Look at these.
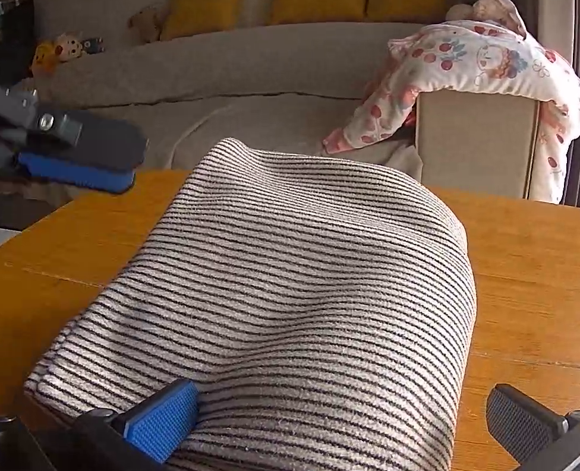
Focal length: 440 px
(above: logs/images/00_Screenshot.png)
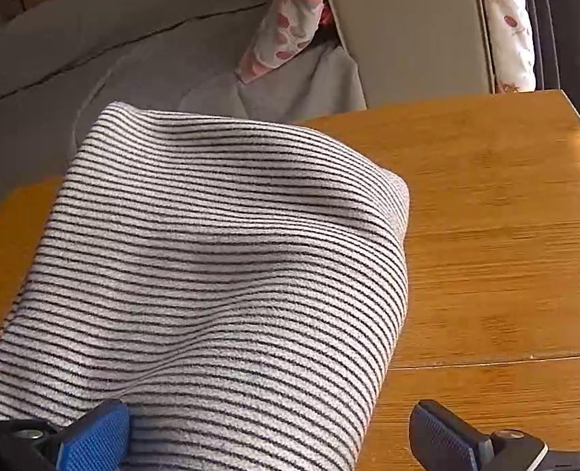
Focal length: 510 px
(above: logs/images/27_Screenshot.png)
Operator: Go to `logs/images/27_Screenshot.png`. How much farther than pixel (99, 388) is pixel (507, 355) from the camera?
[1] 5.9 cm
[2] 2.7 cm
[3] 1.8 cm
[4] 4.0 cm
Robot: 1
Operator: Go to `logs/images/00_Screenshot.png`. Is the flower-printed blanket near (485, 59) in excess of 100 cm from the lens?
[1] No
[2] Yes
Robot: 1
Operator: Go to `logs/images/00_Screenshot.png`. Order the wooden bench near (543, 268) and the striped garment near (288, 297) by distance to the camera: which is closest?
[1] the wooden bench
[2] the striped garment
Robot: 2
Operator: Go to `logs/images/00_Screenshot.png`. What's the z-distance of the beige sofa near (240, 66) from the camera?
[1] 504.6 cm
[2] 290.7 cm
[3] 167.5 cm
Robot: 3
